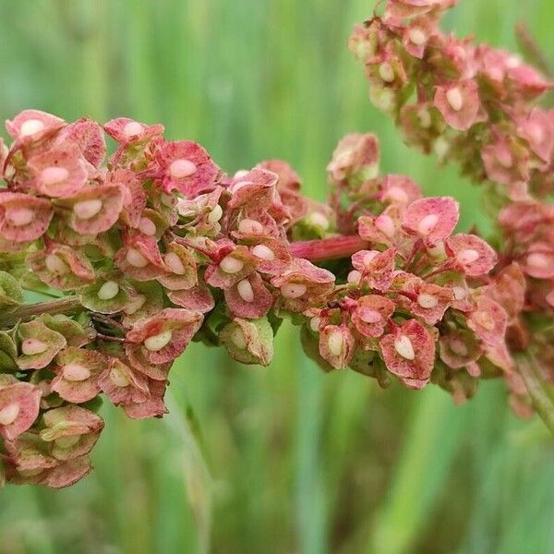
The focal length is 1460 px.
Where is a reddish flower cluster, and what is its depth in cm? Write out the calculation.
Location: (408, 286)
Edge pixels: (351, 137), (458, 399)
Span in pixels = √((458 - 351)² + (399 - 137)²) = 283 px
Physical span ≈ 2.1 cm
Distance = focal length × physical span / span in pixels = 1460 × 2.1 / 283 = 10.8 cm
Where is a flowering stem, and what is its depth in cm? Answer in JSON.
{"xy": [328, 247], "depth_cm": 10.9}
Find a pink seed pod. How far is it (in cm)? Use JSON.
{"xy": [165, 333], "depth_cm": 9.8}
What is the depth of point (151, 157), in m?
0.100
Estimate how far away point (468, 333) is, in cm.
11.1
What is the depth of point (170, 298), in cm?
9.9
